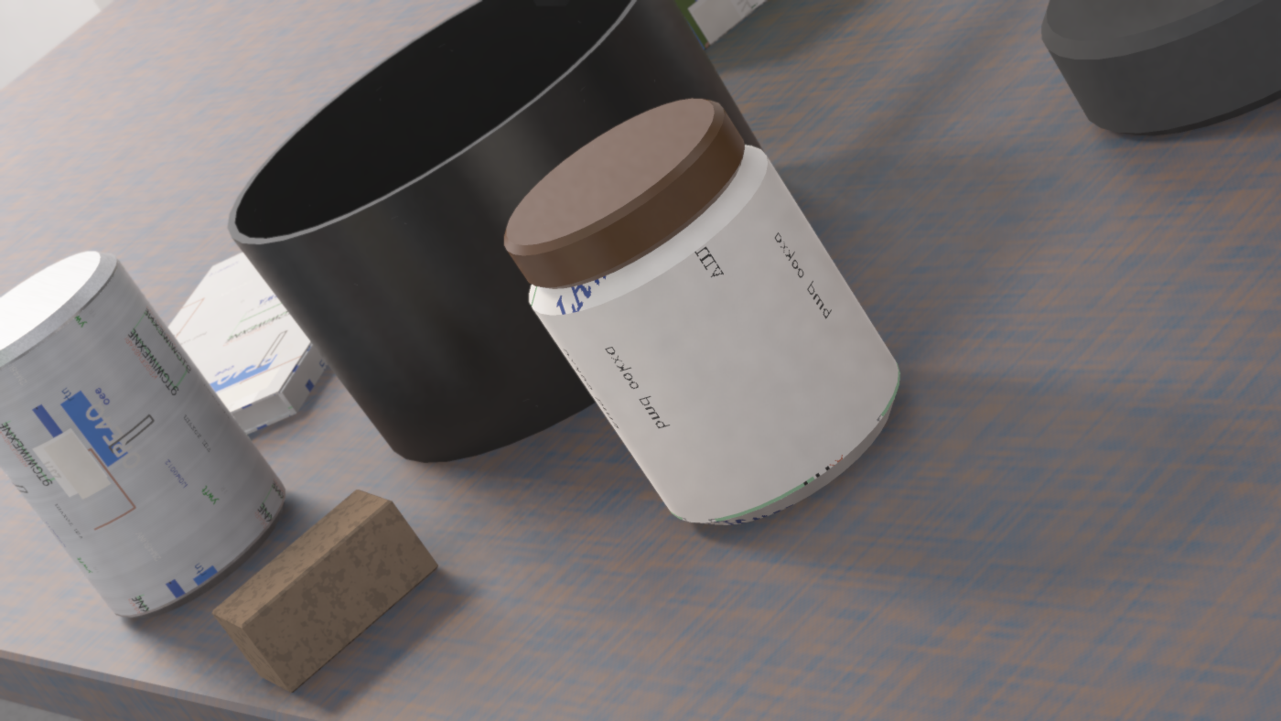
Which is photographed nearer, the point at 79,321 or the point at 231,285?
the point at 79,321

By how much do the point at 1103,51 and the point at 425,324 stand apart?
0.233 metres

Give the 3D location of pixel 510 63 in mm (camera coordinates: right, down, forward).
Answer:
(-48, -109, 1081)

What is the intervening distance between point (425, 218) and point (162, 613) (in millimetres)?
185

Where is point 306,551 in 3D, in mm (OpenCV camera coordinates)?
(-103, 59, 910)

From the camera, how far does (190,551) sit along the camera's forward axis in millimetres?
1002

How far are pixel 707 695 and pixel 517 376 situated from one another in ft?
0.740

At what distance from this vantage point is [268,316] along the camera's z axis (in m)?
1.200

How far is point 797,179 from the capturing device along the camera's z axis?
1026mm

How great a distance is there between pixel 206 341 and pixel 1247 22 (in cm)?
52.1

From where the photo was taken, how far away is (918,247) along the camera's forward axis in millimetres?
917

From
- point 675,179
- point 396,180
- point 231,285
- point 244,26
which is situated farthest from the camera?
point 244,26

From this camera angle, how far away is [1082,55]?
2.894 feet

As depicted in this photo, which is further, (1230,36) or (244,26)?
(244,26)

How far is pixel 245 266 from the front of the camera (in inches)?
50.42

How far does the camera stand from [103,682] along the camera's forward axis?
1002 mm

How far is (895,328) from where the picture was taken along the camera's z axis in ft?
2.873

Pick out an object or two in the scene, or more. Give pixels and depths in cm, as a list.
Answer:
- jar [703, 314]: 78.6 cm
- pot [436, 241]: 93.3 cm
